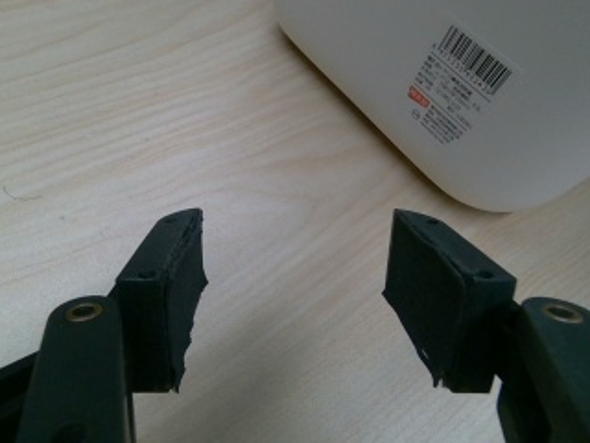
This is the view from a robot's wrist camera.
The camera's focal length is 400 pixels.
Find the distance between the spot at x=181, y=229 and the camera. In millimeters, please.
85 millimeters
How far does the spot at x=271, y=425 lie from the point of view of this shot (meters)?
0.119 meters
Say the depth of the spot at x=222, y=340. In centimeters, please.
12.8 centimeters
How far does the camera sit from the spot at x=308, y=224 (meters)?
0.158 meters
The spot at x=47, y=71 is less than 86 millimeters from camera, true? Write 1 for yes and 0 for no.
0
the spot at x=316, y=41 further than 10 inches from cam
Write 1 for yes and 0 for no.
0
